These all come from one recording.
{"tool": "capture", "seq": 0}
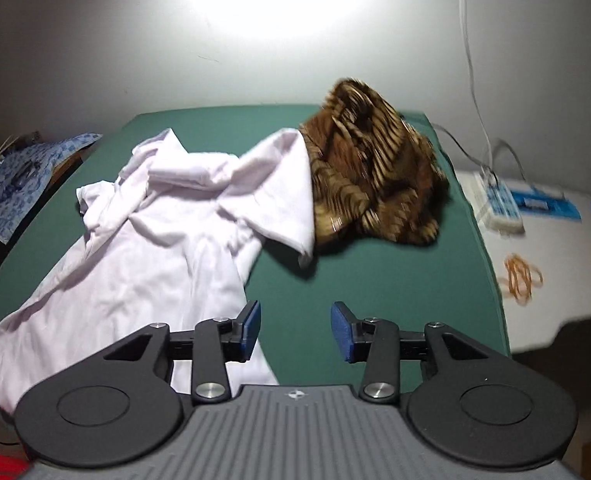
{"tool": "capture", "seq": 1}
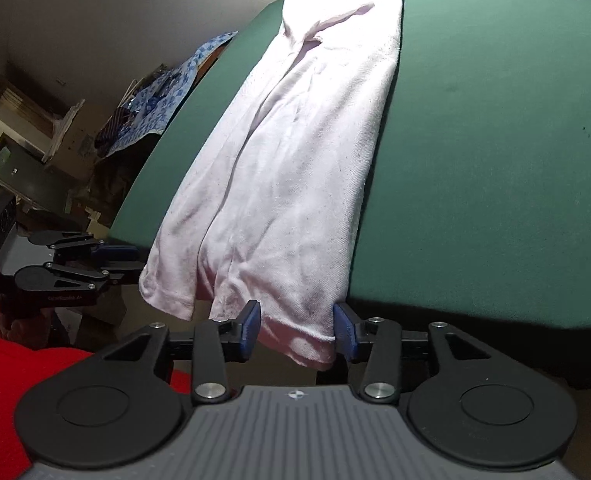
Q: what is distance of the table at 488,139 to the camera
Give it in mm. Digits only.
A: 160
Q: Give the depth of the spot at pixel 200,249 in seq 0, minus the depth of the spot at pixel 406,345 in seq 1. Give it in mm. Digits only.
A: 225
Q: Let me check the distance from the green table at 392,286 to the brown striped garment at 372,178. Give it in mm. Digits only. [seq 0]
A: 141
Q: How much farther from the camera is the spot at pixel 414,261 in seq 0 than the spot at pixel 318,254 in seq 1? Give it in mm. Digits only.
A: 129
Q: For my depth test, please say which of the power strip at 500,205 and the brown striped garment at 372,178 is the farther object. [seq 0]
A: power strip
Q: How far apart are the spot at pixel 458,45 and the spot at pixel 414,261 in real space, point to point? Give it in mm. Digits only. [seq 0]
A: 548
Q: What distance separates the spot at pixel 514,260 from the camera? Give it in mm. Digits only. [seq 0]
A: 453
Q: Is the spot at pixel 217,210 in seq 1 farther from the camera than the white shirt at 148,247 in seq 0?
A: No.
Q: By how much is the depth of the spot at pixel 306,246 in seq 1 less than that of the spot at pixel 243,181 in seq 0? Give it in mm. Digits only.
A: 196
